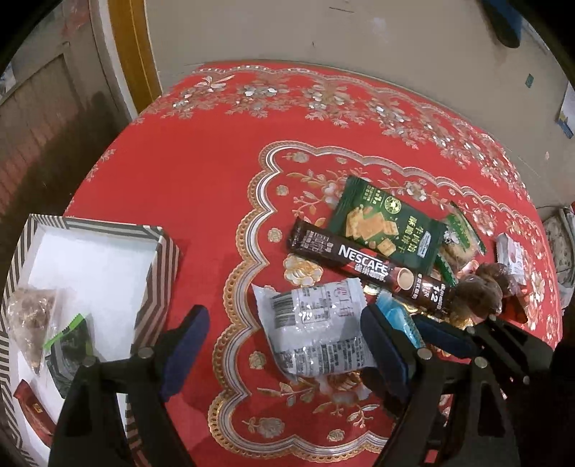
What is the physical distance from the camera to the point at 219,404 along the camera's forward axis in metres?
0.111

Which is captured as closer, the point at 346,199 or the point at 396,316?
the point at 396,316

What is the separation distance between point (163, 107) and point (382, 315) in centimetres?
38.2

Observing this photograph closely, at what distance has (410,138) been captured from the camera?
0.252 m

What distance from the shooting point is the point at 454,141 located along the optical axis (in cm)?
27.7

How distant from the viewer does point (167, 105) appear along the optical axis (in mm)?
259

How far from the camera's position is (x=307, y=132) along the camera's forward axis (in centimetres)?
22.9

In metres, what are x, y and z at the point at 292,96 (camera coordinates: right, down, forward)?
(0.013, -0.225, 0.273)

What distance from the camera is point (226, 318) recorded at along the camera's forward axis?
0.449 ft

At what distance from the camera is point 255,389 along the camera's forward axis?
0.386ft

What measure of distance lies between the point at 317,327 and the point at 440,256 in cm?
12.7

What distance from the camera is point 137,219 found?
165 millimetres

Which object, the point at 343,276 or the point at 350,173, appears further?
the point at 350,173

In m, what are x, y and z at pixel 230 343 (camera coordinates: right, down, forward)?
(-0.035, 0.062, 0.130)

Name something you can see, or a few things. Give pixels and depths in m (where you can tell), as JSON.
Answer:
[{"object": "Nescafe stick", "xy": [370, 268], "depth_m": 0.148}, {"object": "clear bag", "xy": [28, 323]}, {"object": "striped box", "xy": [164, 259], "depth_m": 0.123}, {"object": "grey-white packet", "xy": [316, 330], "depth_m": 0.115}, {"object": "dark green-edged packet", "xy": [70, 348]}, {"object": "red tablecloth", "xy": [201, 172], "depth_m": 0.192}]

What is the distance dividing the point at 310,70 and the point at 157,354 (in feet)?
1.639

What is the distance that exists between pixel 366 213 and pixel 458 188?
0.185 metres
